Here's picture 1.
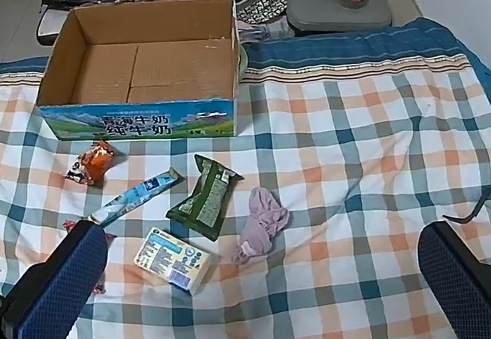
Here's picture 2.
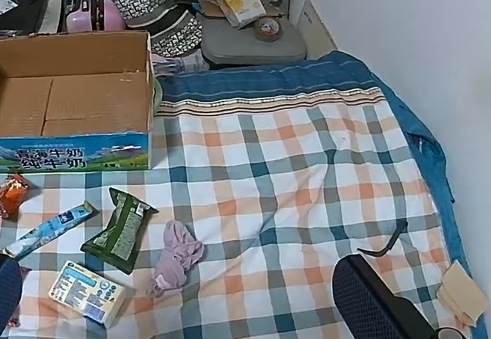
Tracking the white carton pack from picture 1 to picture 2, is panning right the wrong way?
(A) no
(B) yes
B

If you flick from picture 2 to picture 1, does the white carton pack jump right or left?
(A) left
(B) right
B

